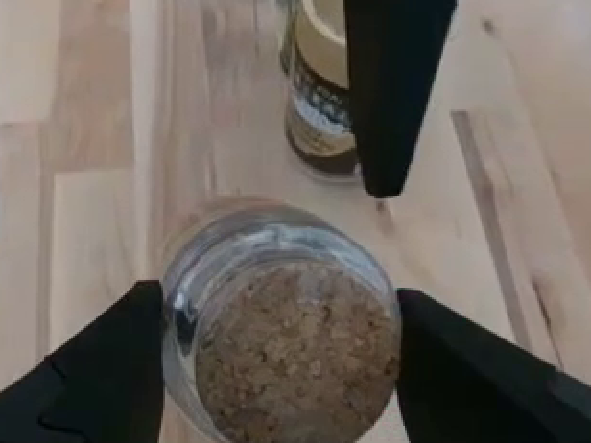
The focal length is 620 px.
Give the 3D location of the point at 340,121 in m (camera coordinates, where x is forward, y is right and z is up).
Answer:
(0.279, 0.019, 0.044)

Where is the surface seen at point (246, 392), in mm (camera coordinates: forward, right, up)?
(91, -7, -25)

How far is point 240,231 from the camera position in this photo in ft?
0.348

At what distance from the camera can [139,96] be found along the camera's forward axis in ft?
1.151

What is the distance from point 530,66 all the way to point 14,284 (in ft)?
1.032

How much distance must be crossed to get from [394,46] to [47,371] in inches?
3.04

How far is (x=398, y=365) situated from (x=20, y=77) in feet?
1.074

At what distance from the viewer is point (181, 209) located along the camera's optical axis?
1.062 feet

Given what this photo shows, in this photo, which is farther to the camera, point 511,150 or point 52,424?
point 511,150

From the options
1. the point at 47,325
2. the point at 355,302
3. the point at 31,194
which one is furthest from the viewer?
the point at 31,194

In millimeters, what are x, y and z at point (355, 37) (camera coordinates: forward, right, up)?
(126, 12, 37)

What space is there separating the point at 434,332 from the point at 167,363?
41 mm

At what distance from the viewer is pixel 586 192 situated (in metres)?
0.349

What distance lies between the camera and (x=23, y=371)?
0.283 metres

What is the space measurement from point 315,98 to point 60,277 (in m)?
0.154

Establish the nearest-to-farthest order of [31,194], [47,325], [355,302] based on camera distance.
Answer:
1. [355,302]
2. [47,325]
3. [31,194]

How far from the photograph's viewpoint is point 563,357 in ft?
1.019

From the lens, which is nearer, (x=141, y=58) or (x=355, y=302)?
(x=355, y=302)

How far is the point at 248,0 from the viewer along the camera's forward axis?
1.265 feet

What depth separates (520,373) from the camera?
78mm

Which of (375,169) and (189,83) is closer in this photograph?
(375,169)

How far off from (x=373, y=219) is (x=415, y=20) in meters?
0.227

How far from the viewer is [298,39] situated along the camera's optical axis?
10.31 inches
